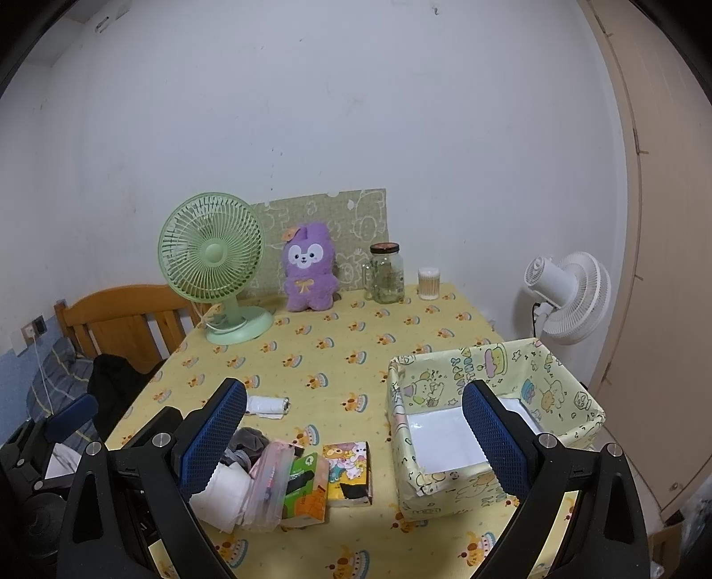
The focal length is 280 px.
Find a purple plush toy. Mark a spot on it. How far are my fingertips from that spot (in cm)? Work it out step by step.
Where the fingertips would meet: at (356, 380), depth ≈ 12.9 cm
Purple plush toy: at (307, 256), depth ≈ 65.5 cm
Forward = object depth - fingertip depth = 65.5 - 12.9 = 52.6 cm
Right of the fingertips ≈ -11.4 cm
Down from the fingertips ≈ -15.5 cm
Straight-line distance = √(forward² + right² + down²) = √(52.6² + (-11.4)² + (-15.5)²) = 56.0 cm
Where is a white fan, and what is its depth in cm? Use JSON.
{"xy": [572, 286], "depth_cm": 59.2}
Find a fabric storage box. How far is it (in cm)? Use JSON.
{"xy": [443, 473], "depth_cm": 15.7}
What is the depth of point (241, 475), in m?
0.23
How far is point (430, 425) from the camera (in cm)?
29.9
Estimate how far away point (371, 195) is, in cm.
68.5
